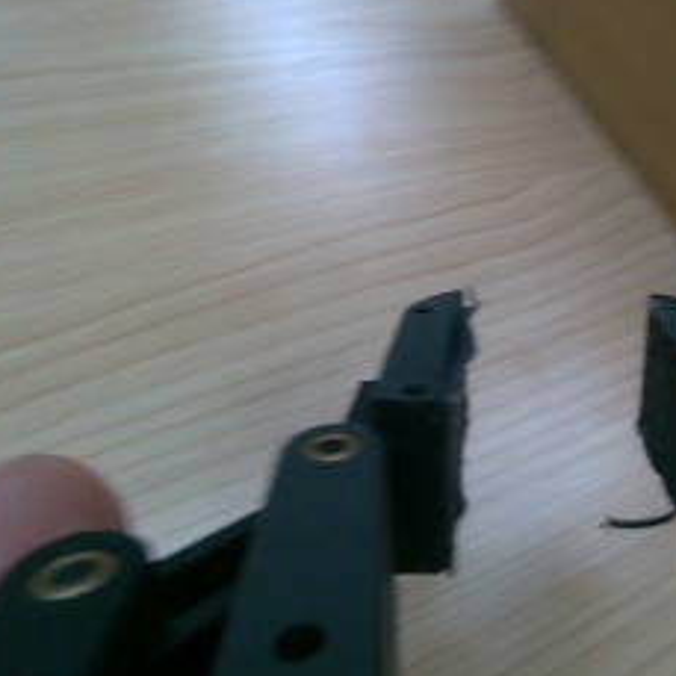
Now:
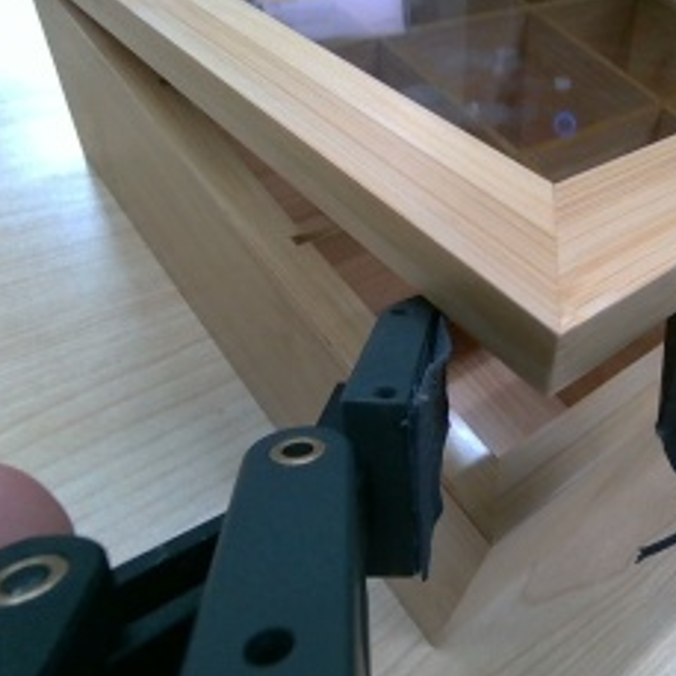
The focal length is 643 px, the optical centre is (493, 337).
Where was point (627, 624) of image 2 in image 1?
out of view
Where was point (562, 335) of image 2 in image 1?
out of view
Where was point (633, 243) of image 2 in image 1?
out of view
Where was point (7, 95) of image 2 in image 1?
out of view
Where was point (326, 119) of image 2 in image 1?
out of view
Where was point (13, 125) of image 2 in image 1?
out of view
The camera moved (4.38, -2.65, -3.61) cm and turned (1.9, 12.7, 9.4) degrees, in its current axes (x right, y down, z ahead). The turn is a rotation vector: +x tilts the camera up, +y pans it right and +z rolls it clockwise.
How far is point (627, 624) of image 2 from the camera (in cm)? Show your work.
Same point in image 1: out of view, so can't triangulate
Estimated depth ≈ 18.2 cm
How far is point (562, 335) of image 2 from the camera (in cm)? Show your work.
Same point in image 1: out of view, so can't triangulate
Estimated depth ≈ 7.9 cm
